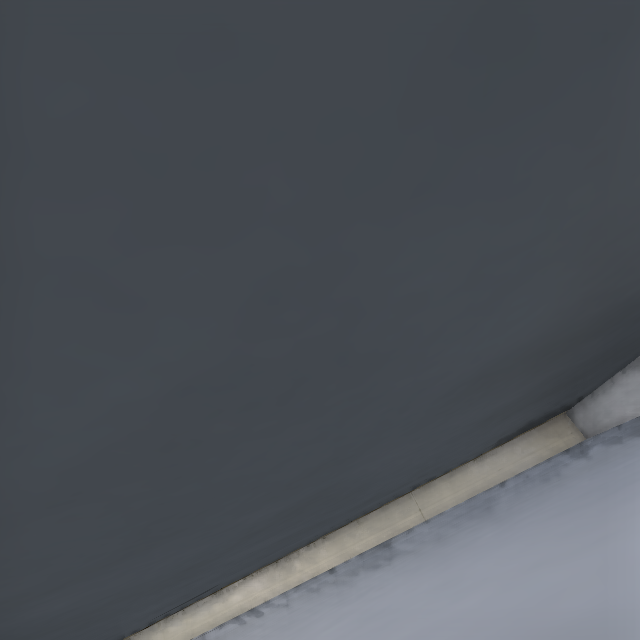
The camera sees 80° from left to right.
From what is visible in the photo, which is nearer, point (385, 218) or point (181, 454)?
point (385, 218)

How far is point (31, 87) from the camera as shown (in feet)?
0.234

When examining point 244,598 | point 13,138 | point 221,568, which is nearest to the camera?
point 13,138

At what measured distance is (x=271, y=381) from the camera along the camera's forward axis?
21.3 cm

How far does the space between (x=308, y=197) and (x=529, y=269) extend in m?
0.177

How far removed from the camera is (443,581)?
0.595ft

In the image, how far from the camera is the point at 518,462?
61.78 inches

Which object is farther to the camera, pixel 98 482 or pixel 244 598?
pixel 244 598

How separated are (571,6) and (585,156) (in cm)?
7.6

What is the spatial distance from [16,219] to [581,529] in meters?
0.211

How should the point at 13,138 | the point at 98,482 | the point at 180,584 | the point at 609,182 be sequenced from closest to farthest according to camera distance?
the point at 13,138 < the point at 609,182 < the point at 98,482 < the point at 180,584

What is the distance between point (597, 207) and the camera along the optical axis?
205 millimetres

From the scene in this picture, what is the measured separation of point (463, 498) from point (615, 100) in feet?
5.673

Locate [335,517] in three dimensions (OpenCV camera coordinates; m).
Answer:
(0.046, 0.581, 1.113)

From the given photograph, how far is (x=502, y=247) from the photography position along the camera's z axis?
0.649 feet

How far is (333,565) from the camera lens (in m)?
1.629

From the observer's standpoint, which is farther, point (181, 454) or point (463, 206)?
point (181, 454)

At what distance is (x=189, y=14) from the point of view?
7.2 cm

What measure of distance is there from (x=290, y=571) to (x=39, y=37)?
1983 millimetres

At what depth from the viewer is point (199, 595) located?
143.0cm

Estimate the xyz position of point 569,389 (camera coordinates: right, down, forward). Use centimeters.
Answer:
(59.9, 16.7, 90.8)

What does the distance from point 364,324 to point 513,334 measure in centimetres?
19.8

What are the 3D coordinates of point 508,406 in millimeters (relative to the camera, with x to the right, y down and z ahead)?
(352, 161, 706)
